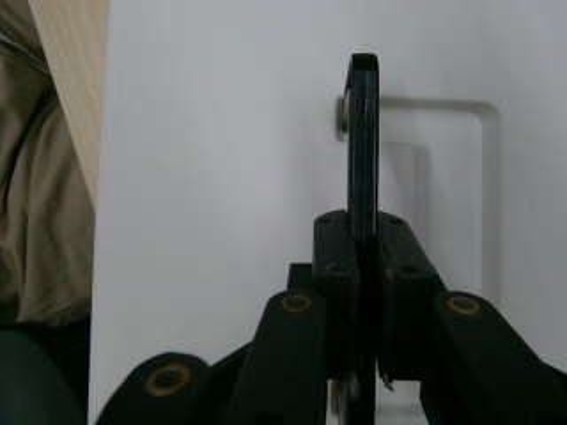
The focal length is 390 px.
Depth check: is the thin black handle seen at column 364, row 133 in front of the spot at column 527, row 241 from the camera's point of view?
Yes.

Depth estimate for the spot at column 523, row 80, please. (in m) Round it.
~0.14 m.

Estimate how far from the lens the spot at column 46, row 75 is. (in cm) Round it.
~37 cm.

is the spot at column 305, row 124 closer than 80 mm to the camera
No.

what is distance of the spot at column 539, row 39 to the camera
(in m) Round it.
~0.14 m.

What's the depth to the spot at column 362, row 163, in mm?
~89 mm.

